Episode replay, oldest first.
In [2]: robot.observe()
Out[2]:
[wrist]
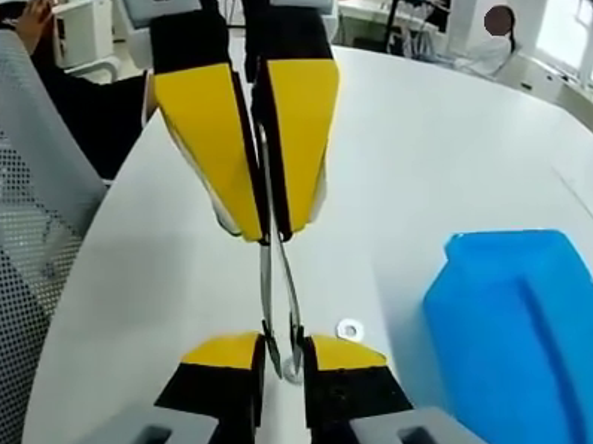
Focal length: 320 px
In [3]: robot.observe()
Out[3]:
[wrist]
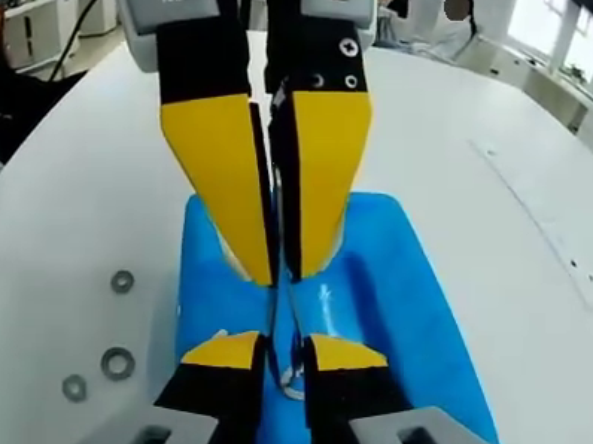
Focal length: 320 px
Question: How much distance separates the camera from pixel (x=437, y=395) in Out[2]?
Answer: 0.143 m.

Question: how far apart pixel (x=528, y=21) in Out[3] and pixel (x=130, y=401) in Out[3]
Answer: 5.336 m.

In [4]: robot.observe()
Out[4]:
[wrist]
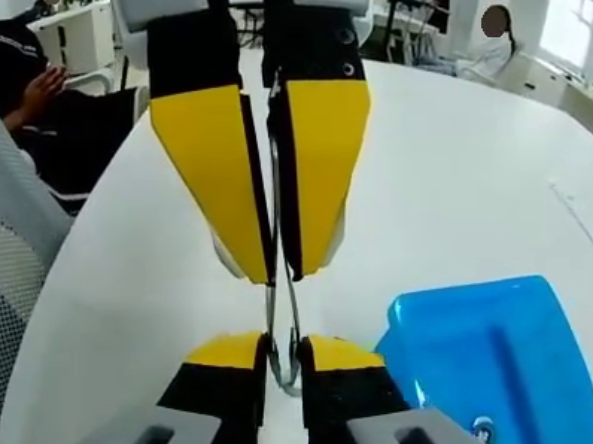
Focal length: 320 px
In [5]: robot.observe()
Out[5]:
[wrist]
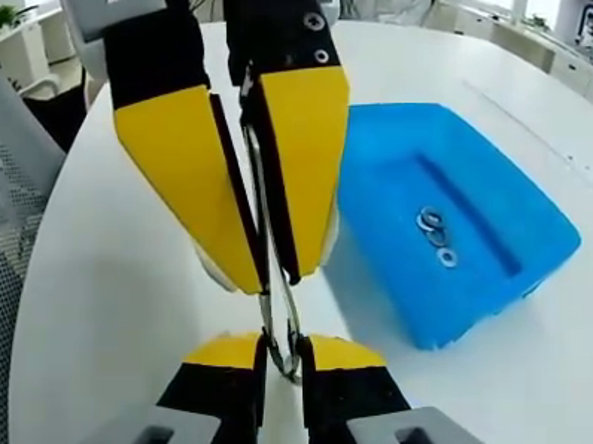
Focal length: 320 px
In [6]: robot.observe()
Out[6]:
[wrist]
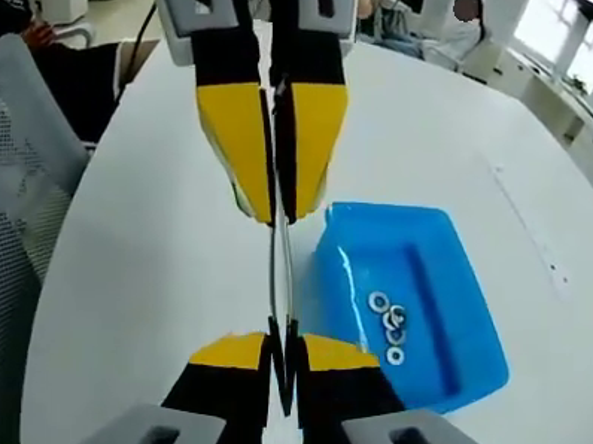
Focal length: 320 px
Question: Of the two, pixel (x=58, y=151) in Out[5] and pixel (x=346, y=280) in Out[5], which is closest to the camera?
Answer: Pixel (x=346, y=280) in Out[5].

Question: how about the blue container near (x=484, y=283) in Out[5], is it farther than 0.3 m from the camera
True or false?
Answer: False.

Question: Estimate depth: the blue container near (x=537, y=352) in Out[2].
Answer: 0.158 m.

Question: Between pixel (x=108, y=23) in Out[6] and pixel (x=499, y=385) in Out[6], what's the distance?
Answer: 3.397 m.

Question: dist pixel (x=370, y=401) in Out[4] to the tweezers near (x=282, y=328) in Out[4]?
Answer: 0.119 m.

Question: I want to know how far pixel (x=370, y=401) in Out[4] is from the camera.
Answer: 0.069 m.

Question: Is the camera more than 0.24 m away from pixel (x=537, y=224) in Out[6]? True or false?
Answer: True.

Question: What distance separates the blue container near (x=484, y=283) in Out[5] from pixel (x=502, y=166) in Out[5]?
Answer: 0.085 m.

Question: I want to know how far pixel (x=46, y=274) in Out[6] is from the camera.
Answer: 0.190 m.

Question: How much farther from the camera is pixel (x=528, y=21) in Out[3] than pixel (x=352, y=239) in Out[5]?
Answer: 2.735 m.

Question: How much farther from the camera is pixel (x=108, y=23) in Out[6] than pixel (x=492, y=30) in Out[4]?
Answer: 0.618 m.

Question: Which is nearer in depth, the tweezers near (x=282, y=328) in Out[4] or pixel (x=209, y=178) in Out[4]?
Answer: Pixel (x=209, y=178) in Out[4].

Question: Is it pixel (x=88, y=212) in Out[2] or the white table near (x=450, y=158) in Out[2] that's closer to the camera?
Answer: Pixel (x=88, y=212) in Out[2].

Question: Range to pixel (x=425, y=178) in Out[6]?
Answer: 0.392 m.

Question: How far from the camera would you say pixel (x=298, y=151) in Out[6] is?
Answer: 0.102 m.

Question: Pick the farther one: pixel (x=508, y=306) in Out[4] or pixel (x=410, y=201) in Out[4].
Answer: Pixel (x=410, y=201) in Out[4].

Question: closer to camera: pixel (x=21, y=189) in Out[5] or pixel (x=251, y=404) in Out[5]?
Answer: Pixel (x=251, y=404) in Out[5].

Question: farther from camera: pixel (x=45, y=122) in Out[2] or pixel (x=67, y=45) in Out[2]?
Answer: Pixel (x=67, y=45) in Out[2].

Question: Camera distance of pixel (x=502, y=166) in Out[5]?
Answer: 0.191 m.

